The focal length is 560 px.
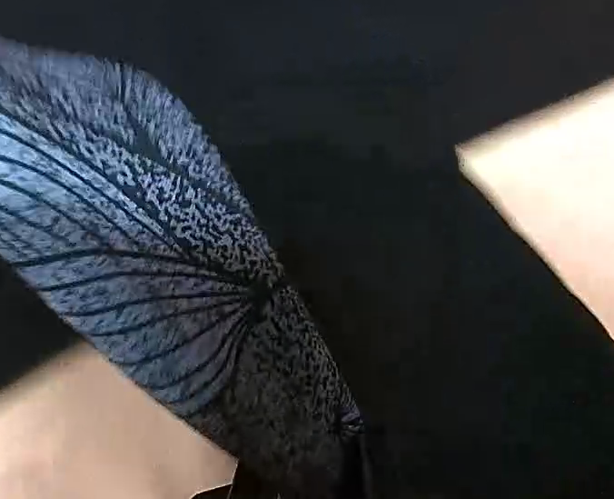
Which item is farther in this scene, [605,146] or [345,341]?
[605,146]

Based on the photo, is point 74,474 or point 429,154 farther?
point 429,154

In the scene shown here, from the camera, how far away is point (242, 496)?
0.09 metres

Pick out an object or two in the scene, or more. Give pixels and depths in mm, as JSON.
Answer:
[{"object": "dark pants", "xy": [404, 153], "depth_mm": 207}]

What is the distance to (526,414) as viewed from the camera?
19.2 centimetres

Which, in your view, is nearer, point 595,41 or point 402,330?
point 402,330

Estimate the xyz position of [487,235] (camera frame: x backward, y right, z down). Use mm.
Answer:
(-209, 70, -6)

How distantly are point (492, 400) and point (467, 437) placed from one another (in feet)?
0.06

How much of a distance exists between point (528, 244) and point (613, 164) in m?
0.08

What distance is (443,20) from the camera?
0.23 m

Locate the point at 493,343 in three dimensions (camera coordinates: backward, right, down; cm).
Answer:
(-19.7, 6.9, 3.4)

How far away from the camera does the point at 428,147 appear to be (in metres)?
0.21

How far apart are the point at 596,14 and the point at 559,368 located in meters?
0.21

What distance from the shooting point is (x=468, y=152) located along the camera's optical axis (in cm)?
21.7

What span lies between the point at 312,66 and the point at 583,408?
172 mm

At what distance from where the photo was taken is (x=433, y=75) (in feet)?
0.72

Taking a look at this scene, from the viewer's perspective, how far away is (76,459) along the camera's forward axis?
15.3cm

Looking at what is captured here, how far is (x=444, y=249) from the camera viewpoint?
0.20 meters
